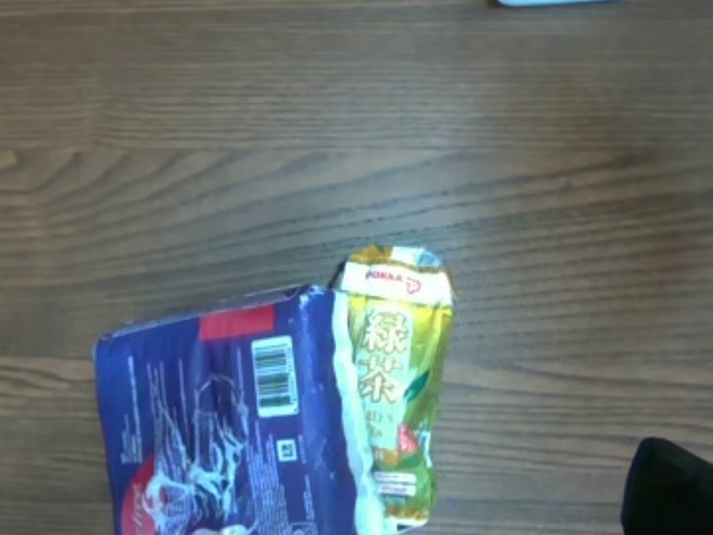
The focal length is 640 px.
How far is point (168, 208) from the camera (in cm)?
37.8
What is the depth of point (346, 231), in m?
0.370
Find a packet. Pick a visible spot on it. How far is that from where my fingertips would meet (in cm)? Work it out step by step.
Where the fingertips would meet: at (268, 475), depth ≈ 9.5 cm
Packet: at (394, 279), depth ≈ 32.9 cm
Forward = object depth - fingertip depth = 32.9 - 9.5 = 23.4 cm
Right of the fingertips ≈ 6.2 cm
Down from the fingertips ≈ -1.8 cm
Total distance = √(forward² + right² + down²) = √(23.4² + 6.2² + (-1.8)²) = 24.3 cm
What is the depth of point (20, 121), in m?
0.391
